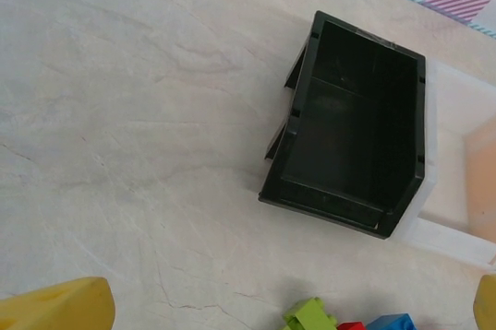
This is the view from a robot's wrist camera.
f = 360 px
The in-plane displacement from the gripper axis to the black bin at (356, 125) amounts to 0.07 meters to the right and 0.07 meters down.
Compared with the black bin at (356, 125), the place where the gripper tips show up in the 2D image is lower.
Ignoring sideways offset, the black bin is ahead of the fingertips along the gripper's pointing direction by 0.30 meters.
